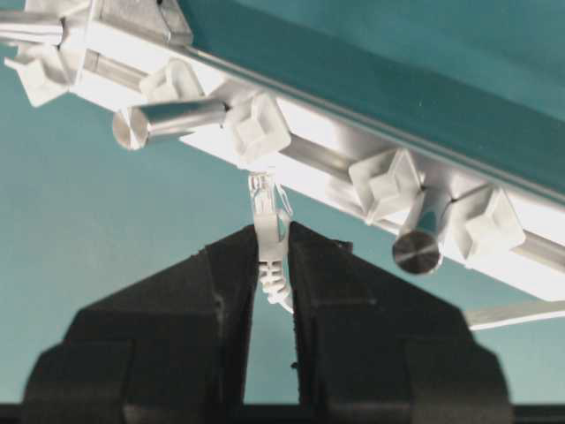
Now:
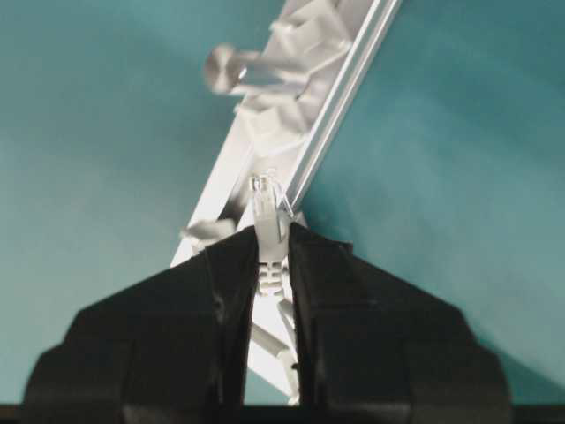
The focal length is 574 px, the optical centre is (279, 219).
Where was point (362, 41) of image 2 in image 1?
out of view
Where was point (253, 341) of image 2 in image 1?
[117, 81]
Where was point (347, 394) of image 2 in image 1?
on the gripper
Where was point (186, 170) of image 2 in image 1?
out of view
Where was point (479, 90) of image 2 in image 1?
out of view
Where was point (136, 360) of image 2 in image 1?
on the gripper
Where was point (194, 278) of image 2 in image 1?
on the gripper
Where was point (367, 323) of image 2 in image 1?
on the gripper
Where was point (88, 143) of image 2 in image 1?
out of view
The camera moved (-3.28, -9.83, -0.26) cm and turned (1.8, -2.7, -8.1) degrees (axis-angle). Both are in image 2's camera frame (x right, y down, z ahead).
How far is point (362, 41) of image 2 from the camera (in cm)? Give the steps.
Match in image 1: out of view, so can't triangulate
Depth ≈ 18.8 cm
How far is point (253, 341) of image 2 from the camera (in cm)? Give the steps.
Match in image 1: (117, 81)
Lens distortion: small
Corrected for the turn = (117, 81) rotated by (-1.8, 2.7, 8.1) degrees = (166, 82)
Parallax in y = 82 - 341 = -259 px
Pixels from centre = 82 - 219 = -137 px
Depth = (focal length × move down - pixels from centre × move ahead) / parallax = (574 × (-9.83) - (-137) × (-0.26)) / (-259) = (-5642.42 - 35.62) / (-259) = -5678.04 / (-259) = 21.9 cm
